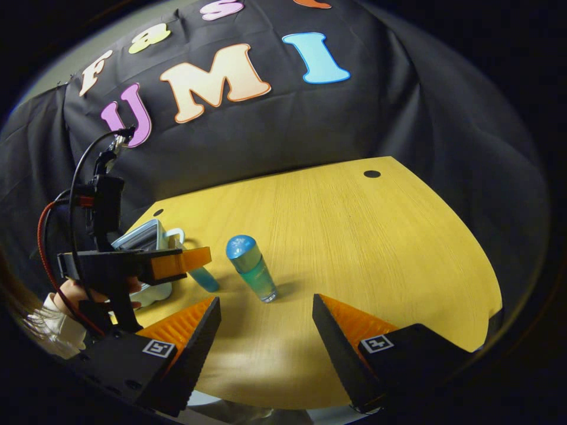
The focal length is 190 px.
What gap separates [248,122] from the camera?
0.591 metres

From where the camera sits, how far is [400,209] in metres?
0.396

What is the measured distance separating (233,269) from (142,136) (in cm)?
74.8

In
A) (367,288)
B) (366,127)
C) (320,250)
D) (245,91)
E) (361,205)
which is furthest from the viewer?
(366,127)

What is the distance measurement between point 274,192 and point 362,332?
1.804 feet

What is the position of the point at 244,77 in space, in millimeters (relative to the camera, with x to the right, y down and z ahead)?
(-115, -527, 482)

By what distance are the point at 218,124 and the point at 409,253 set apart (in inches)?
28.11

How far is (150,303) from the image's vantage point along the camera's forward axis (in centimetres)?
28.6

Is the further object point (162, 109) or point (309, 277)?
point (162, 109)

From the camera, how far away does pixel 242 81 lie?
49.1cm

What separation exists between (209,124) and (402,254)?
727mm

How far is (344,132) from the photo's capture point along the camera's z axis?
0.604 m

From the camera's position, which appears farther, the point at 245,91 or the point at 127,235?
the point at 245,91

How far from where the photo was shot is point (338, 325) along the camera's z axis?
3.80 inches

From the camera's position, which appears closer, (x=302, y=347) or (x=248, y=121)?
(x=302, y=347)

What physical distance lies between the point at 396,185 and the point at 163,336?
59.8cm

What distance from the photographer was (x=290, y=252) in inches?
14.79

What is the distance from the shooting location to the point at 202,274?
292mm

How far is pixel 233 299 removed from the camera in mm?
302

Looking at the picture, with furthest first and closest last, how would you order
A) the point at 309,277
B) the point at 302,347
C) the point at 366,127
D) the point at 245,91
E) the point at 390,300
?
1. the point at 366,127
2. the point at 245,91
3. the point at 309,277
4. the point at 390,300
5. the point at 302,347

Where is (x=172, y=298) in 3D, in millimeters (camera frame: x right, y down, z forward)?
(-234, 211, 316)

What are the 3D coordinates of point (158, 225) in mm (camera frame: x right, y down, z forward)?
(-351, 40, 452)

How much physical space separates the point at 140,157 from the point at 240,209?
0.598 metres
